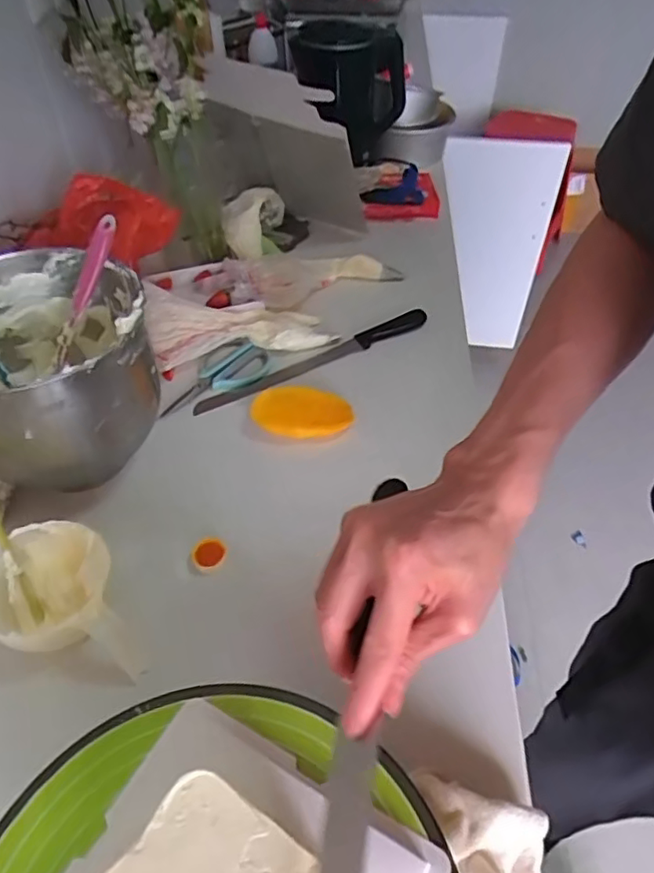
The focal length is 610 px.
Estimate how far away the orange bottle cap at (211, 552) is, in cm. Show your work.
Opposite edges: (191, 554), (226, 554)
Physical size across the view ≈ 3.6 cm
Size in pixels = 226 - 191 = 35 px
Depth = focal length × physical size / size in pixels = 610 × 3.6 / 35 = 62.7 cm
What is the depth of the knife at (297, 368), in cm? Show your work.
Opposite edges: (193, 408), (426, 315)
Physical size across the view ≈ 35.3 cm
Size in pixels = √((426 - 193)² + (408 - 315)²) = 251 px
Depth = focal length × physical size / size in pixels = 610 × 35.3 / 251 = 85.8 cm
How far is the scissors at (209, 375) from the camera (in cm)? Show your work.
Opposite edges: (160, 413), (268, 370)
Physical size across the view ≈ 15.8 cm
Size in pixels = √((268 - 160)² + (413 - 370)²) = 116 px
Depth = focal length × physical size / size in pixels = 610 × 15.8 / 116 = 83.1 cm
